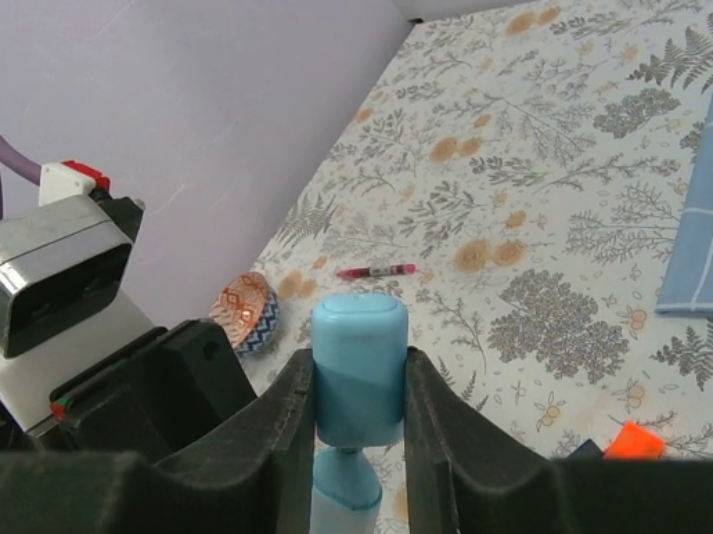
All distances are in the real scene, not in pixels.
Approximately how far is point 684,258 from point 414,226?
0.294m

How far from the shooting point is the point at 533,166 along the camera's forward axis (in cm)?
55.0

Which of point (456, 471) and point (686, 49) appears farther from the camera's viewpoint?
point (686, 49)

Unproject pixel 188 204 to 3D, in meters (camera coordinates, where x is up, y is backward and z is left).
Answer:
(0.090, -0.790, 0.240)

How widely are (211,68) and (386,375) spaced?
73.3 cm

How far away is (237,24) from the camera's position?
77.6 centimetres

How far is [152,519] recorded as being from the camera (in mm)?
40

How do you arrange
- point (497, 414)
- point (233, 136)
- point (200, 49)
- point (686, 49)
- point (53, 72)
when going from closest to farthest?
point (497, 414)
point (686, 49)
point (53, 72)
point (200, 49)
point (233, 136)

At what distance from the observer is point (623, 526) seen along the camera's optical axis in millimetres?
31

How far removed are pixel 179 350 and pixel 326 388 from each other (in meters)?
0.082

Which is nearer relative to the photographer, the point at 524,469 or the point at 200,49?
the point at 524,469

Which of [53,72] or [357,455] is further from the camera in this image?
[53,72]

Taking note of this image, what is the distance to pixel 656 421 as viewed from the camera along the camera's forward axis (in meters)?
0.349

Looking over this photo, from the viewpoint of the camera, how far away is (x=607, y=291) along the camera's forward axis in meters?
0.423

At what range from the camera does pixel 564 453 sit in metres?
0.377

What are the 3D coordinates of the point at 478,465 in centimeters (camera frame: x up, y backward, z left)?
(-2.7, -7.2, -1.7)

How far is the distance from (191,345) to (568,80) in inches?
21.05

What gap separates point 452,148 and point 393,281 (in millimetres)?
183

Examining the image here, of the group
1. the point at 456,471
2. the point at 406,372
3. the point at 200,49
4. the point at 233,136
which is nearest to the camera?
the point at 456,471

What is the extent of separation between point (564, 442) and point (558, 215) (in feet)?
0.694

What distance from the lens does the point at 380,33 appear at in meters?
0.910

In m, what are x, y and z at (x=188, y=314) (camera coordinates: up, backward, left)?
(-0.073, -0.824, 0.253)

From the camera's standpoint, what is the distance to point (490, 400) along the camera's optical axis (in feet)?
1.437
